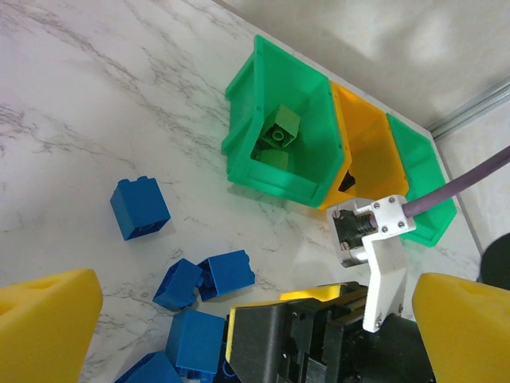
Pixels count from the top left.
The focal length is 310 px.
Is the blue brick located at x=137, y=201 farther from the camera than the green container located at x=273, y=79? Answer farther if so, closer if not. closer
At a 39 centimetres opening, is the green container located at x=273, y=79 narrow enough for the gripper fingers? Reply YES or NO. YES.
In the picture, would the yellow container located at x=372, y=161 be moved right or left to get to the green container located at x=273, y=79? left
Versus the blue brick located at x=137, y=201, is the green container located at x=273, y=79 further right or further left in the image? right
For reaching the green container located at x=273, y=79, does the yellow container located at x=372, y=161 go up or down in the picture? up
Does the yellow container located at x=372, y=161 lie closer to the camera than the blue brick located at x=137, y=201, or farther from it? farther
